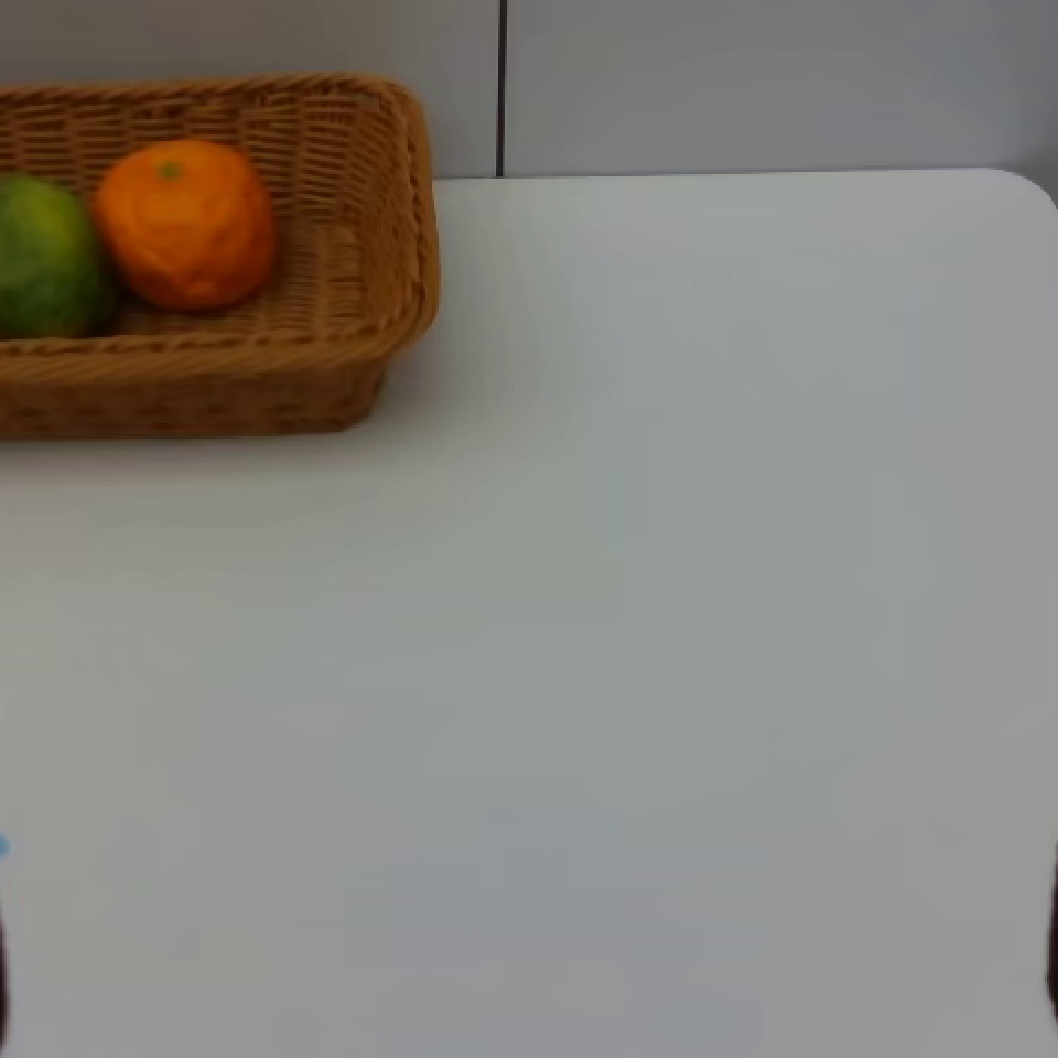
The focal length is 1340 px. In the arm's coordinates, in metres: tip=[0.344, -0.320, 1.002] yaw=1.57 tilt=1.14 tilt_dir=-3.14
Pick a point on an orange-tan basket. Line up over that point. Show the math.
Orange-tan basket: pixel (294, 362)
Going straight down, the gripper lands: below the picture
Error right in the picture: about -0.060 m
Error up in the picture: about 0.308 m
Picture right, in the arm's axes = (cos(yaw), sin(yaw)) = (cos(1.57), sin(1.57)) = (0.001, 1.000)
Picture up, in the arm's axes = (-sin(yaw), cos(yaw)) = (-1.000, 0.001)
Move = error right * picture right + error up * picture up = -0.060 * (0.001, 1.000) + 0.308 * (-1.000, 0.001) = (-0.308, -0.060) m
New position = tip + move = (0.344, -0.320) + (-0.308, -0.060) = (0.036, -0.380) m
Length of the move = sqrt((-0.308)^2 + (-0.060)^2) = 0.314 m
Lined up to begin with (within 0.02 m)? 0.314 >= 0.02, so no
